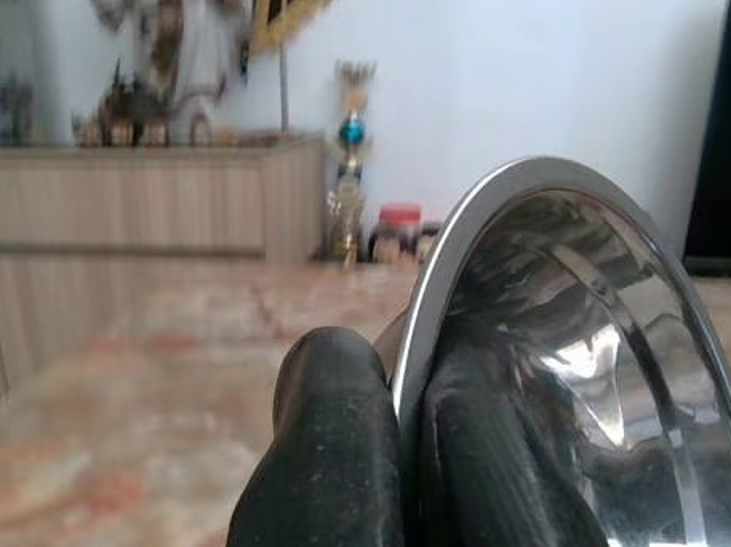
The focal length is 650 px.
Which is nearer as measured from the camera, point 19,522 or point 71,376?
point 19,522

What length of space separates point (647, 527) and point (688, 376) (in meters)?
0.04

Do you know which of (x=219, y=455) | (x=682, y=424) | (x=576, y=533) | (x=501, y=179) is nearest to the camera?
(x=576, y=533)

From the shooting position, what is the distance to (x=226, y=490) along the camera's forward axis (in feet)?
1.39

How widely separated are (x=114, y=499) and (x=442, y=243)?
1.293ft

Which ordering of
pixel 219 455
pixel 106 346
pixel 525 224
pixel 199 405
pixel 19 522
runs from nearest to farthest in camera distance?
pixel 525 224 < pixel 19 522 < pixel 219 455 < pixel 199 405 < pixel 106 346

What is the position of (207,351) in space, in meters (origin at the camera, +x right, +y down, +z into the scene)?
(-0.171, 0.084, 0.677)

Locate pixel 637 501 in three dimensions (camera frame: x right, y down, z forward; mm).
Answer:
(79, 66, 183)

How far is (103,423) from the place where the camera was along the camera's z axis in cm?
51.4

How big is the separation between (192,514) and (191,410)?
150 millimetres

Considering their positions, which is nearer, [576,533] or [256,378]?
[576,533]

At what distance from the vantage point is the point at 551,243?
162mm

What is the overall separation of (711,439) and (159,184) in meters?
1.10

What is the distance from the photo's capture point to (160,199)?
1166mm

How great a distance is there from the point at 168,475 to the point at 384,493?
0.42m

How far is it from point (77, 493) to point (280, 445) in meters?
0.42

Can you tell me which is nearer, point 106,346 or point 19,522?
point 19,522

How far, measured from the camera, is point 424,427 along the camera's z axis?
0.08 meters

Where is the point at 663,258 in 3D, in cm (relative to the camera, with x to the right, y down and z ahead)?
(7.7, -0.4, 16.8)

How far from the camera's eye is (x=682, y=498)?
0.18 meters

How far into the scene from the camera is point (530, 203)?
0.13 meters

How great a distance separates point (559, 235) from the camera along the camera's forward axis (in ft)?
0.53

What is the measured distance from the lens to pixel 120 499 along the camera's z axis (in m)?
0.41
